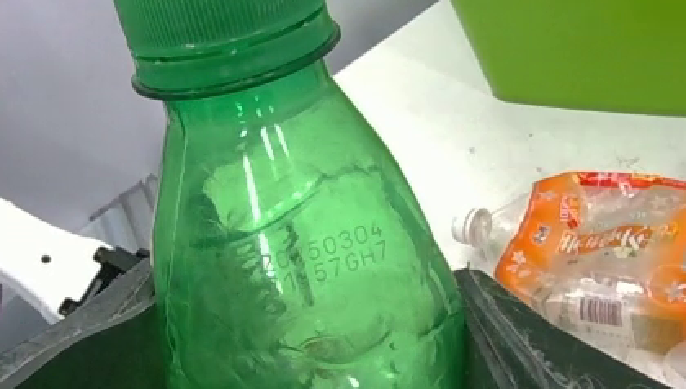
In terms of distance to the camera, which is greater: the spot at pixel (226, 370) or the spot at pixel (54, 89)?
The spot at pixel (54, 89)
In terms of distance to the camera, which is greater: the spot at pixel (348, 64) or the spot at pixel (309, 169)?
The spot at pixel (348, 64)
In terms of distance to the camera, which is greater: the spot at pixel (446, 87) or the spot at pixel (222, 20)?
The spot at pixel (446, 87)
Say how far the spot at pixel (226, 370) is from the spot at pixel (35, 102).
70.9 centimeters
